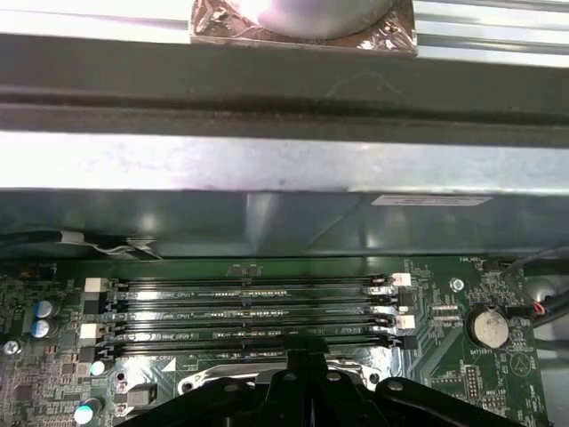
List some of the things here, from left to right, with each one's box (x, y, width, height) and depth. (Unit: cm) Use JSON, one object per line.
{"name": "green motherboard", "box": [0, 256, 549, 171], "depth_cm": 15.9}
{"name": "cylindrical capacitor", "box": [31, 319, 27, 19], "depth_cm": 16.4}
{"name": "cylindrical capacitor", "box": [34, 300, 26, 18], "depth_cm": 16.6}
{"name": "cylindrical capacitor", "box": [74, 398, 29, 27], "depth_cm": 15.9}
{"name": "cylindrical capacitor", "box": [90, 360, 22, 16], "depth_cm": 16.4}
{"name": "black memory slot", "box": [115, 335, 263, 22], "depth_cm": 18.0}
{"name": "round silver object", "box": [388, 381, 16, 10], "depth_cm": 11.4}
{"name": "round silver object", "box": [450, 278, 15, 14], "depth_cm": 19.9}
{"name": "round silver object", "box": [473, 310, 36, 39], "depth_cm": 19.1}
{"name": "black cable", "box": [533, 306, 36, 22], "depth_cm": 21.1}
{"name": "black cable", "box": [535, 339, 34, 12], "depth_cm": 21.5}
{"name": "black cable", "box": [541, 291, 28, 21], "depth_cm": 21.3}

